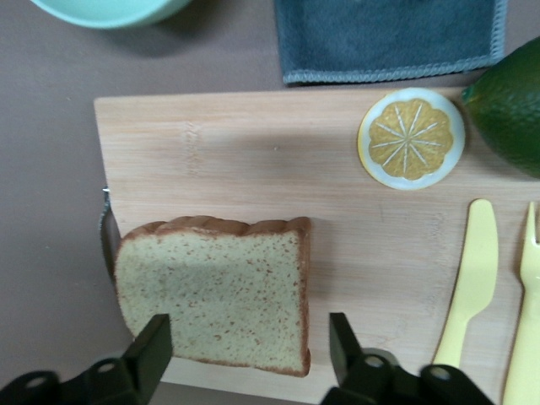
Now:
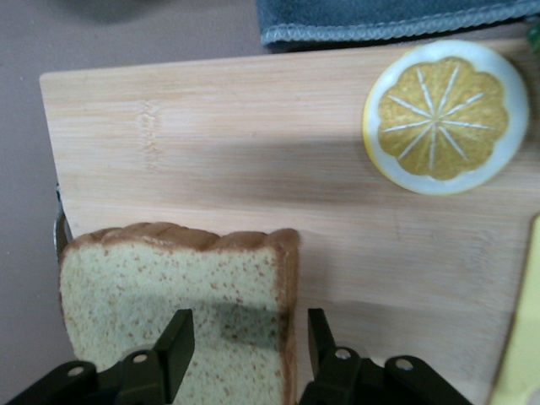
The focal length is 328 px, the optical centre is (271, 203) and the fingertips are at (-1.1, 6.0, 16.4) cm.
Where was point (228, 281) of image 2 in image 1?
[261, 257]
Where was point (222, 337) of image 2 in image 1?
[255, 300]
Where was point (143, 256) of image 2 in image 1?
[191, 243]
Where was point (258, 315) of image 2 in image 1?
[284, 281]
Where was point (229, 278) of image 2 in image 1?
[262, 255]
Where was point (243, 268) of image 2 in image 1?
[273, 247]
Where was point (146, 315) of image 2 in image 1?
[192, 289]
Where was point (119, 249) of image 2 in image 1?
[171, 238]
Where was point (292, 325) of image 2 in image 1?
[307, 287]
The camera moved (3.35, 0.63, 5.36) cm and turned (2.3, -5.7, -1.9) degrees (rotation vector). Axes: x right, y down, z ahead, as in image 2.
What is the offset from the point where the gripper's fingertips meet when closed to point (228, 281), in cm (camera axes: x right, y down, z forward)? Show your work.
Match in image 1: (261, 257)
Lens distortion: small
Corrected for the turn = (261, 257) rotated by (-2.3, 5.7, 1.9) degrees = (292, 271)
Disparity in x = 292 - 228 = 64 px
Pixels from centre = 292 - 271 = 21 px
Depth = (focal length · move right - pixels from centre · move ahead) / disparity = (328 · 3.35 - 21 · 5.36) / 64 = (1098.8 - 112.56) / 64 = 986.24 / 64 = 15.4 cm
Right of the camera = (x - centre x) · depth / focal length = (228 - 271) · 15.4 / 328 = -2.0 cm
Down from the camera = (y - centre y) · depth / focal length = (281 - 203) · 15.4 / 328 = 3.7 cm
From the fingertips = (right, down, depth) - fingertips = (-2.0, 3.7, 15.4) - (-1.1, 6.0, 16.4) = (-0.9, -2.3, -1.0) cm
Would the fingertips close on that exact spot? no
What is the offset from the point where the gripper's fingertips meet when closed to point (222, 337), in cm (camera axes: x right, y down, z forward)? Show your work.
Match in image 1: (255, 300)
Lens distortion: small
Corrected for the turn = (255, 300) rotated by (-2.3, 5.7, 1.9) degrees = (284, 314)
Disparity in x = 284 - 222 = 62 px
Pixels from centre = 284 - 271 = 13 px
Depth = (focal length · move right - pixels from centre · move ahead) / disparity = (328 · 3.35 - 13 · 5.36) / 62 = (1098.8 - 69.68) / 62 = 1029.12 / 62 = 16.6 cm
Right of the camera = (x - centre x) · depth / focal length = (222 - 271) · 16.6 / 328 = -2.5 cm
Down from the camera = (y - centre y) · depth / focal length = (337 - 203) · 16.6 / 328 = 6.8 cm
From the fingertips = (right, down, depth) - fingertips = (-2.5, 6.8, 16.6) - (-1.1, 6.0, 16.4) = (-1.4, 0.8, 0.2) cm
Would the fingertips close on that exact spot? yes
